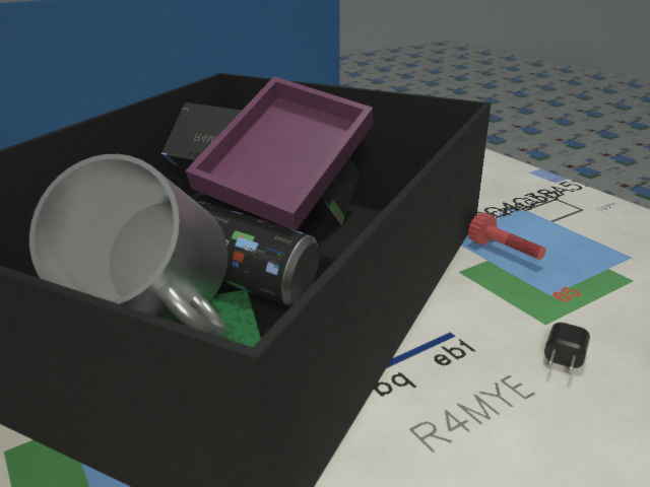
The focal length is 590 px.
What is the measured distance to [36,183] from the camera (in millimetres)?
467

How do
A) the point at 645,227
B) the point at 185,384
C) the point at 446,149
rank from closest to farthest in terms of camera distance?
1. the point at 185,384
2. the point at 446,149
3. the point at 645,227

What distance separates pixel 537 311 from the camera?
457mm

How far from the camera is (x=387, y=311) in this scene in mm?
375

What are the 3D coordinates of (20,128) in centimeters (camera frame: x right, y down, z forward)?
(-41.2, -15.6, 80.1)

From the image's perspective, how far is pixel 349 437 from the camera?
0.347 m

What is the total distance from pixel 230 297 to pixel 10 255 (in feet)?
0.597

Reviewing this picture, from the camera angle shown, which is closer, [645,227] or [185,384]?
[185,384]

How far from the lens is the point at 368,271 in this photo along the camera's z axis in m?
0.324

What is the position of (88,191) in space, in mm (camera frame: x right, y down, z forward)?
(-143, -32, 359)

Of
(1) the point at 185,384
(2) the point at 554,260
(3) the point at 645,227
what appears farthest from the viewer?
(3) the point at 645,227

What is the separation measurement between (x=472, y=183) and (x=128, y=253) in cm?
30.7

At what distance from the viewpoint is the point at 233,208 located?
24.45 inches

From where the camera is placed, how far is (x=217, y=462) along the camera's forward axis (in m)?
0.270

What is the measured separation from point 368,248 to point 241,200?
144mm

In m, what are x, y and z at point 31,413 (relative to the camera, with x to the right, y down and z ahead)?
(-0.165, 0.096, 0.333)

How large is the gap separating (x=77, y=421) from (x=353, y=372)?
5.95 inches

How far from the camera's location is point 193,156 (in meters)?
0.545

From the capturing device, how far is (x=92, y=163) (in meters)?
0.335

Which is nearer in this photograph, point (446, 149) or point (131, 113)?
point (446, 149)

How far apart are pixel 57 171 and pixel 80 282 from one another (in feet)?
0.537

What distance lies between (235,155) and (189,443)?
25.3cm
